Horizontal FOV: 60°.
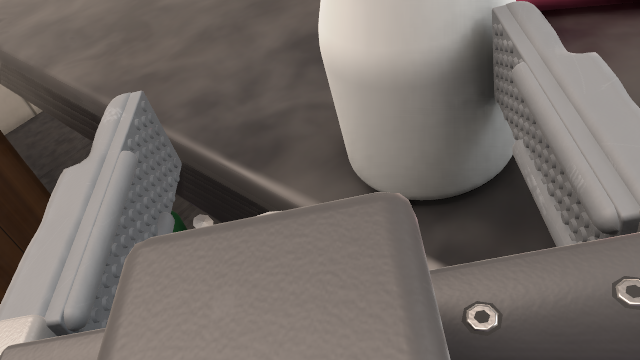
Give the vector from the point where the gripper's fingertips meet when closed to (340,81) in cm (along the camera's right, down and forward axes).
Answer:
(0.6, -0.4, 0.7)

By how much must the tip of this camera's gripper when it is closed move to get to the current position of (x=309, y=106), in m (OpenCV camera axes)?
(-0.005, -0.007, 0.084)

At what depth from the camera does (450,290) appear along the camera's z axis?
0.071 m

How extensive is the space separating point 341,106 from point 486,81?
44 millimetres

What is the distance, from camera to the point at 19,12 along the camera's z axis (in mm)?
425

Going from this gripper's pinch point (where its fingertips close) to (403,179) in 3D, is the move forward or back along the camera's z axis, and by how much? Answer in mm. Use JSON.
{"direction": "forward", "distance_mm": 20}

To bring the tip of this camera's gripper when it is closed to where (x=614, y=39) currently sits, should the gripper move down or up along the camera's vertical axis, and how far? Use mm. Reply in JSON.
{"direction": "up", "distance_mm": 32}

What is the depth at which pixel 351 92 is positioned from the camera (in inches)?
6.39

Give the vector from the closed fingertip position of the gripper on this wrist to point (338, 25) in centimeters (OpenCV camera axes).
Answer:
(0.5, -1.8, -0.3)

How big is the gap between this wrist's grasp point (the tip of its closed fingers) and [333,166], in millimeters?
55

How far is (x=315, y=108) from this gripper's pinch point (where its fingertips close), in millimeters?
82

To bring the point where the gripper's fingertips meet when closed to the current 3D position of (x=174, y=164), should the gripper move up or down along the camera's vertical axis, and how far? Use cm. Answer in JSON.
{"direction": "down", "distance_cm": 2.0}

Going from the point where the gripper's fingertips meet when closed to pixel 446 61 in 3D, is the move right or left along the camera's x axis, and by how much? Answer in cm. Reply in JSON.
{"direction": "right", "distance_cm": 3.3}

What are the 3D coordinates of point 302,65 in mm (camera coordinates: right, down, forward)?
(-8, -55, 267)

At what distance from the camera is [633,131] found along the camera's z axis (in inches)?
3.82

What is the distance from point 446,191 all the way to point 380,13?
2.46 inches

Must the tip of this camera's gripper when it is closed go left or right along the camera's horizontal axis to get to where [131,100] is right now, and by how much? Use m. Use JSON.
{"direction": "left", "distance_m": 0.051}

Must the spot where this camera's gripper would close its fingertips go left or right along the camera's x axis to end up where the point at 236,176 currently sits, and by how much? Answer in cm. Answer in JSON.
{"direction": "left", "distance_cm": 3.4}

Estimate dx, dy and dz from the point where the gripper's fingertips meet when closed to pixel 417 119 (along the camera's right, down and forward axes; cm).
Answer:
(2.7, 0.7, 0.1)

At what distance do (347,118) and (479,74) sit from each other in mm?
43
